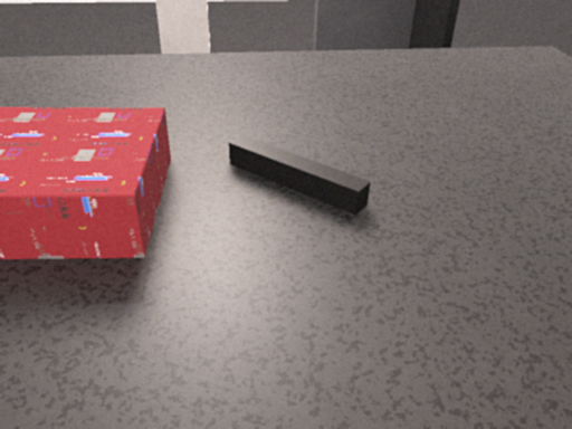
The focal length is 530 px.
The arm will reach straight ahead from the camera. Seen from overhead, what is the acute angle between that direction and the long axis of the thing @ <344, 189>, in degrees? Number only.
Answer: 55
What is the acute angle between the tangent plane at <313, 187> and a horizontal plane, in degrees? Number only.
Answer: 90
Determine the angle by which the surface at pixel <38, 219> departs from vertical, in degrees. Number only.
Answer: 0
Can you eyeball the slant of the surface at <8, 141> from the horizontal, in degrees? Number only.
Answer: 0
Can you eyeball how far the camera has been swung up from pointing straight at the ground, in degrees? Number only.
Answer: 55
